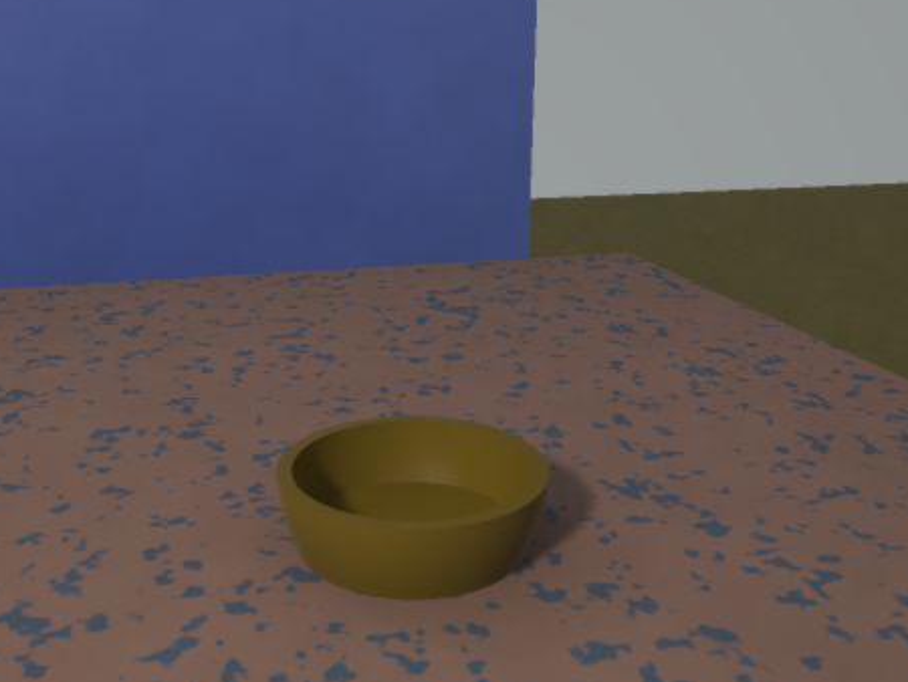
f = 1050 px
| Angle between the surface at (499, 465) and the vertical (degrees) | 11 |
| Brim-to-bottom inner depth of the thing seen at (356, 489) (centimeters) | 2 |
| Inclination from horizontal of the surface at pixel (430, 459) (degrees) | 76 |
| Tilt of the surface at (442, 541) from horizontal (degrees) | 84 |
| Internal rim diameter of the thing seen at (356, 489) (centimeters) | 6 |
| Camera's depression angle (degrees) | 17 |
